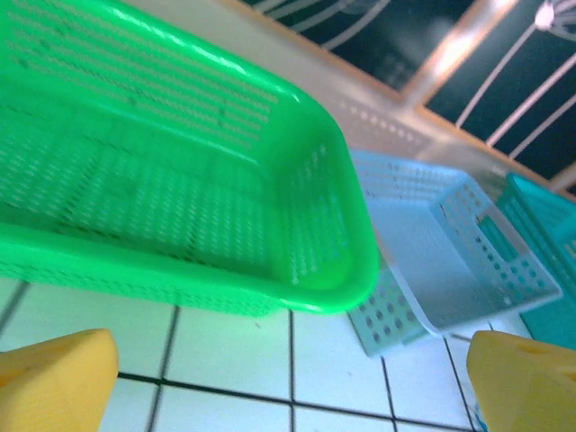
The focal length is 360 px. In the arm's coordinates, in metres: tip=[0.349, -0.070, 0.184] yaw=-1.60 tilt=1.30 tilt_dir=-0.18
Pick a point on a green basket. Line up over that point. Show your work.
Green basket: pixel (173, 175)
Where the gripper would land: below the image
Gap right in the image ≈ -0.040 m
Gap up in the image ≈ 0.233 m
Image right, in the arm's axes = (cos(yaw), sin(yaw)) = (cos(-1.60), sin(-1.60)) = (-0.029, -1.000)
Image up, in the arm's axes = (-sin(yaw), cos(yaw)) = (1.000, -0.029)
Move = gap right × image right + gap up × image up = -0.040 × (-0.029, -1.000) + 0.233 × (1.000, -0.029) = (0.234, 0.033) m
Goal = tip + move = (0.349, -0.070) + (0.234, 0.033) = (0.583, -0.037) m
Distance to move = √(0.234² + 0.033²) = 0.236 m
Lined up already (within 0.02 m)? 0.236 ≥ 0.02, so no
